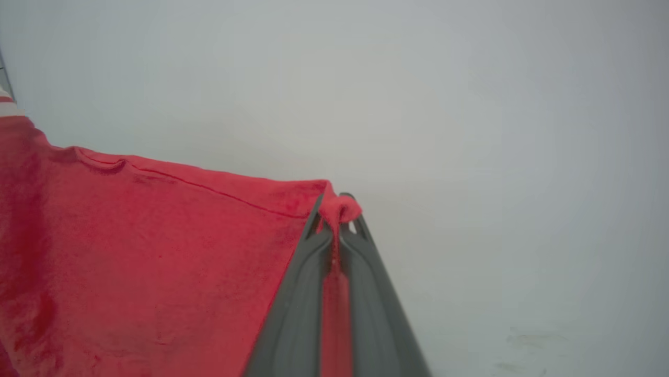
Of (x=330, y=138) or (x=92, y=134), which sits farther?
(x=92, y=134)

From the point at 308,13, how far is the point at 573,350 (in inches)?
26.95

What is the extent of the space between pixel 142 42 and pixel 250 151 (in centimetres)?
27.3

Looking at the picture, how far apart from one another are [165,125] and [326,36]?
0.37 metres

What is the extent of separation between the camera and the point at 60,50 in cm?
51.9

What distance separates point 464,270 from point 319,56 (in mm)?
403

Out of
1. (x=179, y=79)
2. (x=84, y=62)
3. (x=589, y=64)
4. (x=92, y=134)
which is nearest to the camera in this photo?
(x=589, y=64)

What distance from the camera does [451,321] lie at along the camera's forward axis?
46.4 centimetres

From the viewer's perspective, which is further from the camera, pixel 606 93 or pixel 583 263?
pixel 583 263

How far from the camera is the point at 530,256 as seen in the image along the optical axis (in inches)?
14.48

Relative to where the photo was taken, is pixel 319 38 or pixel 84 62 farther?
pixel 84 62

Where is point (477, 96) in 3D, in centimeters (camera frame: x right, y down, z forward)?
(18.6, -11.3, 32.4)

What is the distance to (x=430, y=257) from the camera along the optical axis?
425mm

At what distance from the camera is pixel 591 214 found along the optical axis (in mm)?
321

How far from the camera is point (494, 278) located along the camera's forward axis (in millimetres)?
401

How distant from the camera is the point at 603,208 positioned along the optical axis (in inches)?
12.34

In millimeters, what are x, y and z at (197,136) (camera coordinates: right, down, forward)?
(-258, -91, 484)

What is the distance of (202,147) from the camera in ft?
1.61

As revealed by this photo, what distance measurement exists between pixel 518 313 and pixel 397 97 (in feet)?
1.33

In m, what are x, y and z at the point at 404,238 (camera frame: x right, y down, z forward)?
(0.121, 0.090, 0.425)

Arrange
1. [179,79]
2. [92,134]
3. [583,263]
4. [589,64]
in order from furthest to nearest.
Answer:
[92,134] > [179,79] > [583,263] > [589,64]

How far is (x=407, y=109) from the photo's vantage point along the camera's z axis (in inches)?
13.65

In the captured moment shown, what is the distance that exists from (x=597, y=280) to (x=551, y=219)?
12.7 centimetres
